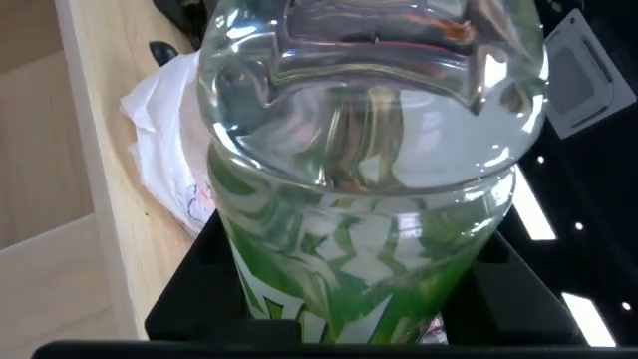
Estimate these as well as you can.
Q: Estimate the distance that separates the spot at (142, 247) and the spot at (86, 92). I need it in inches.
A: It's about 7.2 in.
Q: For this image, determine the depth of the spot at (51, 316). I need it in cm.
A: The spot at (51, 316) sits about 29.8 cm away.
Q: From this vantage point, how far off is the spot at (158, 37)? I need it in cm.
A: 66.8 cm, roughly.
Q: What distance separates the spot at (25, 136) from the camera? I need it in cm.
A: Close to 100.3 cm.
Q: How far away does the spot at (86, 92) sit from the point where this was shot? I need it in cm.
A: The depth is 35.8 cm.
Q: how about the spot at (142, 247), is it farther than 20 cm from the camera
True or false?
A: True
